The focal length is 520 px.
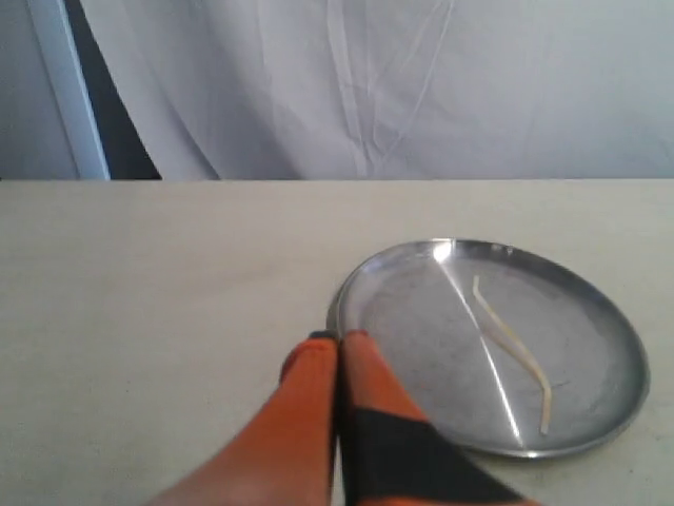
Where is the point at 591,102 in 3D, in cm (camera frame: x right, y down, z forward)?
(37.1, -18.4, 75.9)

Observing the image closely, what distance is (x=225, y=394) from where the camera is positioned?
406 millimetres

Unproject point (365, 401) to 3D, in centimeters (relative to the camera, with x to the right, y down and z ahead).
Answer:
(0.5, 2.8, 8.5)

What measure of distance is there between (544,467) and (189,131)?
692 millimetres

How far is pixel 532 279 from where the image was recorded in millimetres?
526

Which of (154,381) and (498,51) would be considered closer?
(154,381)

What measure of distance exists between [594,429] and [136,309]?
394 mm

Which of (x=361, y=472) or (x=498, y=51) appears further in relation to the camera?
(x=498, y=51)

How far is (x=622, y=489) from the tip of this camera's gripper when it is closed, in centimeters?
32.5

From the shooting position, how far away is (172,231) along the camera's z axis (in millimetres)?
602

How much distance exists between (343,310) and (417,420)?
397 millimetres

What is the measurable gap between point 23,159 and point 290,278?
0.708m

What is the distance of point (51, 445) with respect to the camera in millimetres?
367

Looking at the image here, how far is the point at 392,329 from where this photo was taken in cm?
46.5

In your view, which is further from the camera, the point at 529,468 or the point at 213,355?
the point at 213,355

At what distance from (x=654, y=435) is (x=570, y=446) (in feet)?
0.241

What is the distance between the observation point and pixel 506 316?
0.483m

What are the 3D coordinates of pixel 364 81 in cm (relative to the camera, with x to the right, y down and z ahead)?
(4.3, -21.8, 76.4)

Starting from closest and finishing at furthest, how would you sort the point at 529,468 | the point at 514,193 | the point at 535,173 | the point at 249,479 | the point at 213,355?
the point at 249,479 → the point at 529,468 → the point at 213,355 → the point at 514,193 → the point at 535,173

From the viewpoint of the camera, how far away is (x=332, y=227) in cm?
61.7

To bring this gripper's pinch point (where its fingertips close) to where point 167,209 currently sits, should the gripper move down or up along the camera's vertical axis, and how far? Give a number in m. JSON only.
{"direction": "up", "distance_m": 0.057}

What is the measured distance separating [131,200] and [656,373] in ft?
1.936

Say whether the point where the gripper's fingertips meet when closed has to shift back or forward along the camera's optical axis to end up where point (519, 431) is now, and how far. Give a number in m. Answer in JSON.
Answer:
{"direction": "forward", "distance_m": 0.259}

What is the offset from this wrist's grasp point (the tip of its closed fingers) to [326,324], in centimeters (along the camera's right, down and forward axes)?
(-0.9, 5.5, 35.5)

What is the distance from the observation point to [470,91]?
0.760 metres

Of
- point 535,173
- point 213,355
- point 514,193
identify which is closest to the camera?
point 213,355

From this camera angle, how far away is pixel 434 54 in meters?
0.733
